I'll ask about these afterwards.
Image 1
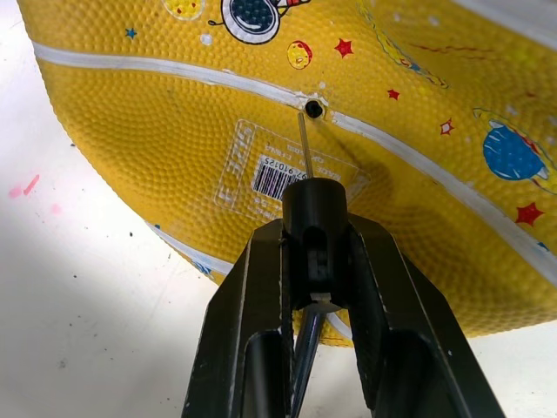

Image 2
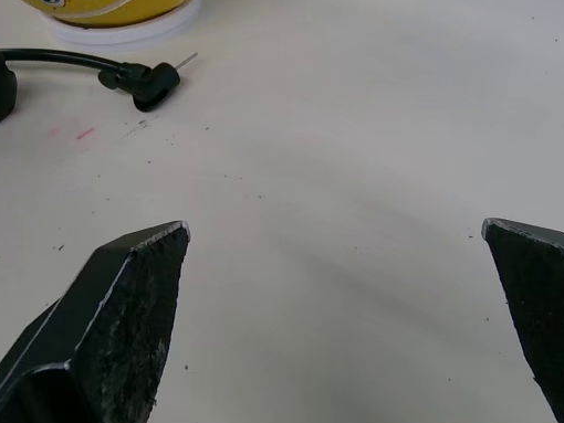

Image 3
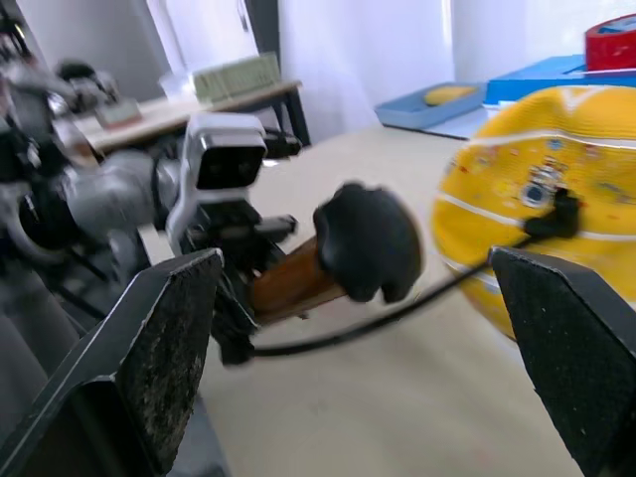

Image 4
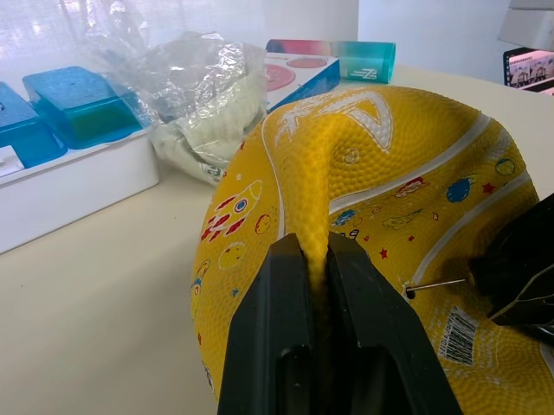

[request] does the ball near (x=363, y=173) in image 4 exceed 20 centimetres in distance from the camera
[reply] nope
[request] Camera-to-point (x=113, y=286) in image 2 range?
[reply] ~6.7 centimetres
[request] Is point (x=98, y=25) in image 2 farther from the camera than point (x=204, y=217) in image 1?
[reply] yep
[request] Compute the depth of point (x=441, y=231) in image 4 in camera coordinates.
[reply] ~16.5 centimetres
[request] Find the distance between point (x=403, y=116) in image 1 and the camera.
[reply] ~10.2 centimetres
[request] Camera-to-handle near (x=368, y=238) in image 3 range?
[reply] ~15.3 centimetres
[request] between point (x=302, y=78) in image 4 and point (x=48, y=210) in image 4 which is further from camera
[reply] point (x=302, y=78) in image 4
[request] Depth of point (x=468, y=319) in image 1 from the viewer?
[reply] ~8.9 centimetres
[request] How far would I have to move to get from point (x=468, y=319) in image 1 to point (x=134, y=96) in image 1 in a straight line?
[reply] ~11.9 centimetres
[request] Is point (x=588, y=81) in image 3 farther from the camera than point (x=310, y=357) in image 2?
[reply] yep
